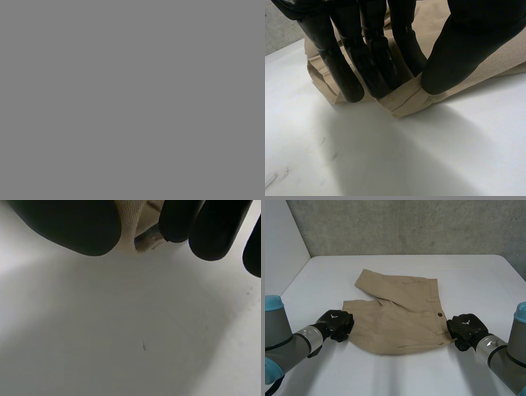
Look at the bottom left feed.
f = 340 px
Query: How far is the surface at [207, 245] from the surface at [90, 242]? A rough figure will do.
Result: ~5 cm
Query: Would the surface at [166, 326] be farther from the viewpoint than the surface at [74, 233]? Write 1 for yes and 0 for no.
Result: 1
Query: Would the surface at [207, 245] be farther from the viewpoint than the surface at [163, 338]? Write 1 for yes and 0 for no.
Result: 0
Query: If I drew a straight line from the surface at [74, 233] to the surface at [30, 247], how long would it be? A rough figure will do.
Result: ~8 cm
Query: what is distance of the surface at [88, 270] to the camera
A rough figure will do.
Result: ~16 cm
